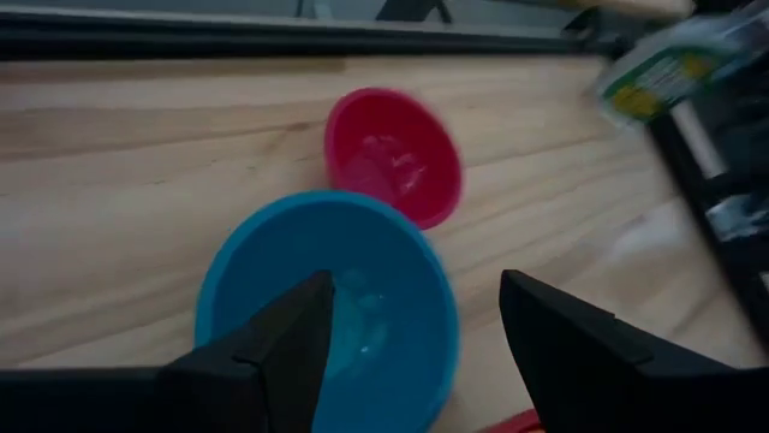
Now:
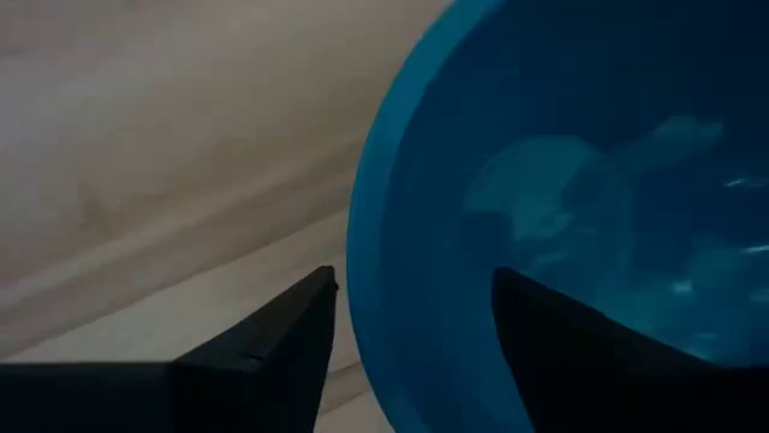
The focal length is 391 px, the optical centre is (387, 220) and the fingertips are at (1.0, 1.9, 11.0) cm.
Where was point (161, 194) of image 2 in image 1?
[69, 287]
